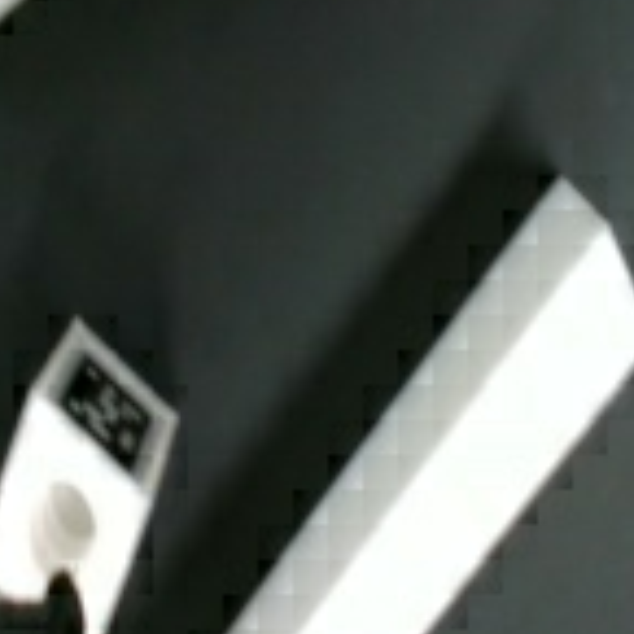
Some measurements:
Query: i need the depth for the surface at (150, 137)
A) 17.8 cm B) 9.4 cm
Result: A
Query: From the camera, how far is the surface at (491, 618)?
A) 20.3 cm B) 42.2 cm
Result: A
Query: the camera and the surface at (430, 478) less than 30 cm apart?
A) No B) Yes
Result: B
Query: Taking depth into account, what's the distance between the surface at (85, 317) and the surface at (334, 369)?
A) 14.2 cm B) 6.7 cm C) 9.8 cm
Result: B
Query: what depth is the surface at (172, 408) at
A) 9.0 cm B) 19.0 cm C) 13.1 cm D) 27.7 cm
Result: B
Query: Give an estimate of the distance between the surface at (150, 137) and the surface at (430, 478).
A) 13.8 cm B) 8.5 cm
Result: B
Query: What distance separates the surface at (452, 321) from the camera?
A) 18.7 cm B) 74.0 cm C) 147.4 cm D) 37.2 cm
Result: A
